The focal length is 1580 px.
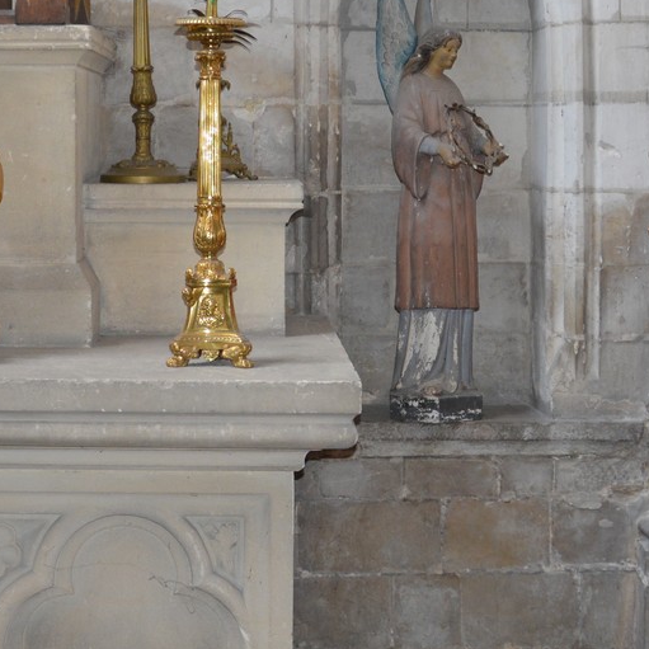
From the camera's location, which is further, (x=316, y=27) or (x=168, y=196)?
(x=316, y=27)

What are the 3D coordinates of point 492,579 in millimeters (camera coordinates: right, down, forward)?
(537, 821, 5342)

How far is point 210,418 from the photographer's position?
3684 mm

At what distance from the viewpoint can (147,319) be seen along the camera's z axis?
14.7ft

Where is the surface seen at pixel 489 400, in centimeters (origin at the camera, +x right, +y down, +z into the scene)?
(57, 26, 569)

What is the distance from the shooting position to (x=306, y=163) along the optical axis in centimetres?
526

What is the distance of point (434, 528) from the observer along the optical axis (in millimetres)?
5306

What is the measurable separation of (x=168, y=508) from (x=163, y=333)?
768 mm

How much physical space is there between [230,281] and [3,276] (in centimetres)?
70

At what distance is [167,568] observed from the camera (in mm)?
3928

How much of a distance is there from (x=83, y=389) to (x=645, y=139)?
2419 millimetres

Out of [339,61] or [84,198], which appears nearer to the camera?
[84,198]

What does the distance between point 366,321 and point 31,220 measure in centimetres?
170

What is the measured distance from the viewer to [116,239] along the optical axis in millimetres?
4440

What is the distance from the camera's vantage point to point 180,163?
5206mm

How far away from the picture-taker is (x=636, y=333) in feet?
17.6

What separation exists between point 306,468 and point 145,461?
158 cm

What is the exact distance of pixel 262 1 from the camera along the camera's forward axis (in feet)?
16.9

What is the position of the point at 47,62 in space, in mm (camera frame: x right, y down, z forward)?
(-743, -701, 4174)

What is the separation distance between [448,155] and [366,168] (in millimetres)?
571

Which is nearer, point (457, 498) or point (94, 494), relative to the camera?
point (94, 494)
